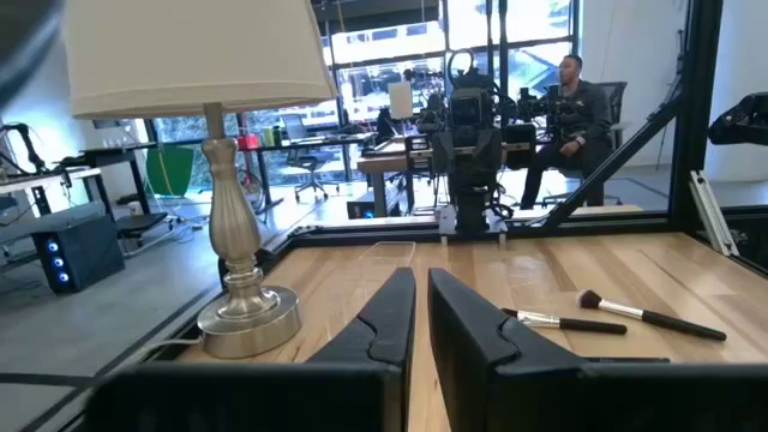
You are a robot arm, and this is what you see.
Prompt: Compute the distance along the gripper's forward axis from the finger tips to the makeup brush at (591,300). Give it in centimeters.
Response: 31.5 cm

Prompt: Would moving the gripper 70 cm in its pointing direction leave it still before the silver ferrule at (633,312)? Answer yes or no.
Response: No

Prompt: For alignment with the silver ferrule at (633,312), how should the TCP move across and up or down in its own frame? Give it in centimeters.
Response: 27.5 cm right / 19.8 cm down

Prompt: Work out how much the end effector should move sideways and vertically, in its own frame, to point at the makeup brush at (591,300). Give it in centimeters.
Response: 23.9 cm right / 19.8 cm down

